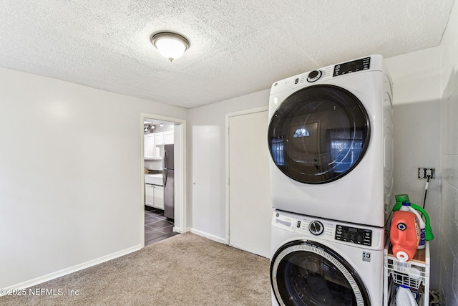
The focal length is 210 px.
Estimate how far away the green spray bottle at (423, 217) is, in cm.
141.2
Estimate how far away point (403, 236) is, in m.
1.229
